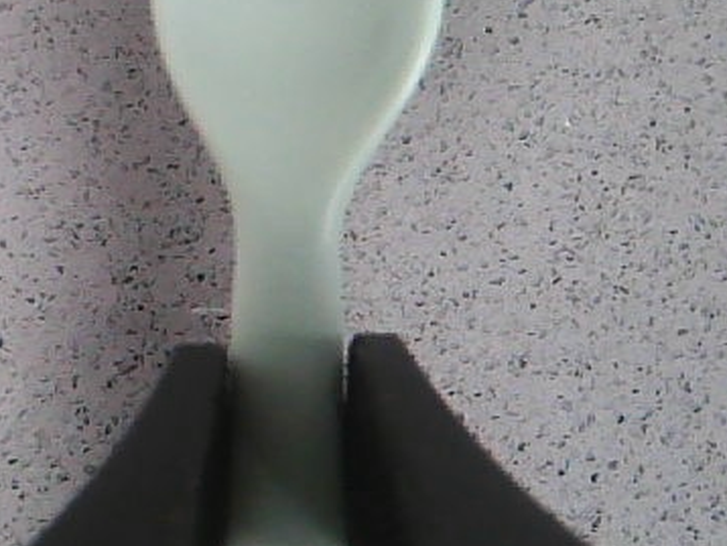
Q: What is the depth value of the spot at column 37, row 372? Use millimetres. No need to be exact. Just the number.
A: 276
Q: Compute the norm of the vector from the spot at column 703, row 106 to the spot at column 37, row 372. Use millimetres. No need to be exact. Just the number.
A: 203
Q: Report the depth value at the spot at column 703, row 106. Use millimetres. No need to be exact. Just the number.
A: 294
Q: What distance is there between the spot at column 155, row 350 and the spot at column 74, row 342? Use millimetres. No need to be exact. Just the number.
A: 23
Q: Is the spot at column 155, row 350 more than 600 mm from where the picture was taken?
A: No.
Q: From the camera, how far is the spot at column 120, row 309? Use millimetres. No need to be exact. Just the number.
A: 278
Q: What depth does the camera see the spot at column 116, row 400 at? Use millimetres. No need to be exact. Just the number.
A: 277
